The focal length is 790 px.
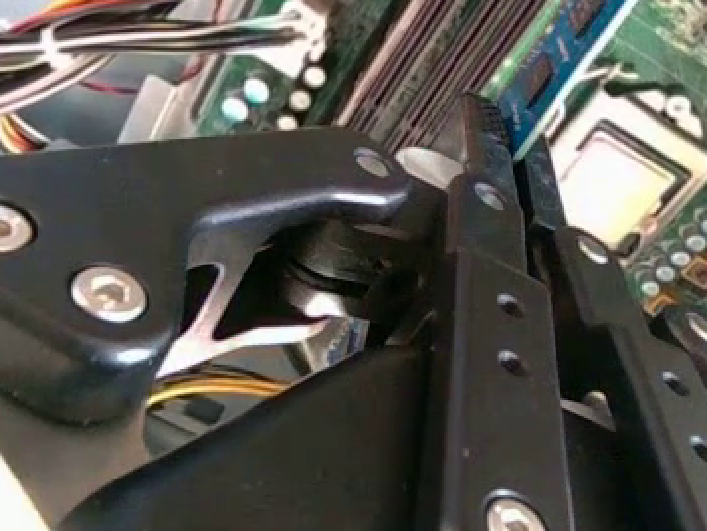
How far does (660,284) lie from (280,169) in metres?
0.18

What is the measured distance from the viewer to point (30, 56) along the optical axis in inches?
7.20

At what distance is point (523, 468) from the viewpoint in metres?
0.07

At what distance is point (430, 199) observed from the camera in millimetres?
127

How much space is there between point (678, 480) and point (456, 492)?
27 millimetres

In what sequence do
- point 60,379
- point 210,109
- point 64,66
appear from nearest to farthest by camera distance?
1. point 60,379
2. point 64,66
3. point 210,109

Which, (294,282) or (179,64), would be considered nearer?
(294,282)

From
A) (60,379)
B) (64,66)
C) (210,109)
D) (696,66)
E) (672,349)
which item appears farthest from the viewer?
(210,109)

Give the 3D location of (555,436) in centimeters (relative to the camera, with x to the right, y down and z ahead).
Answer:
(2.0, 1.7, 7.9)

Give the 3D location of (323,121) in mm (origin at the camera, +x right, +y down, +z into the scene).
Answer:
(-9, -43, 235)

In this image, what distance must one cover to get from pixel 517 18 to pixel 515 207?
103 millimetres

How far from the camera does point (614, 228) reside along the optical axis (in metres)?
0.24

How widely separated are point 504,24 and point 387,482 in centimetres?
16.7

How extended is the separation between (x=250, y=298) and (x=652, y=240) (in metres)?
0.17

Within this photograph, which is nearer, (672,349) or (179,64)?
(672,349)

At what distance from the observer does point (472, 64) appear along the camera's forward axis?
220 mm

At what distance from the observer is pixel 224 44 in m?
0.19

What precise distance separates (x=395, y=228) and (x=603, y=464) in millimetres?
47

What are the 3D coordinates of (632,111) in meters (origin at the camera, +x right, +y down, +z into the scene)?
(0.082, -0.045, 0.221)

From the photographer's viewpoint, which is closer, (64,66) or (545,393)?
(545,393)

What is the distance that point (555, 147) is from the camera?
23.1 cm

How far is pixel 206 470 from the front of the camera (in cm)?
6.9

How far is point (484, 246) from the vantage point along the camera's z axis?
0.11 m
